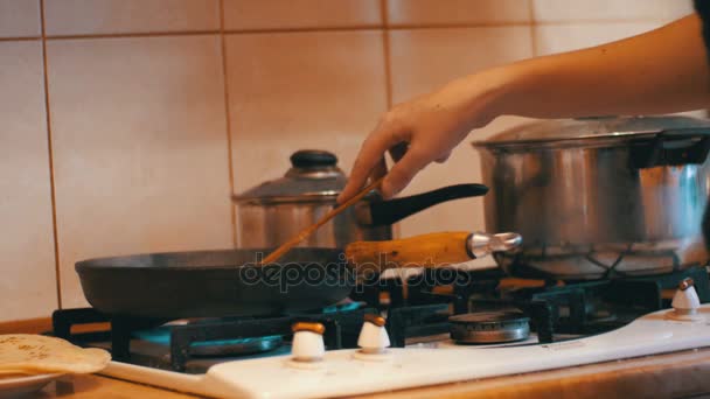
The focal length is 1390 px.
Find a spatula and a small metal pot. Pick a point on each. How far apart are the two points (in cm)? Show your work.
Spatula: at (318, 224), depth ≈ 144.9 cm
Small metal pot: at (317, 200), depth ≈ 161.7 cm
Difference in the image plane ≈ 2.6 cm
Depth difference = 161.7 - 144.9 = 16.8 cm
Distance = sqrt(difference in the image plane^2 + depth difference^2) = sqrt(2.6^2 + 16.8^2) = 17.0 cm
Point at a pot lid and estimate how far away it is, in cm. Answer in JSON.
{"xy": [301, 180], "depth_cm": 163.9}
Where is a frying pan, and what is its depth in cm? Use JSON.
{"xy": [262, 281], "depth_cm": 128.5}
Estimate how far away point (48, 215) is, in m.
1.72
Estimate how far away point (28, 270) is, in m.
1.71
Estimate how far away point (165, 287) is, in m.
1.29
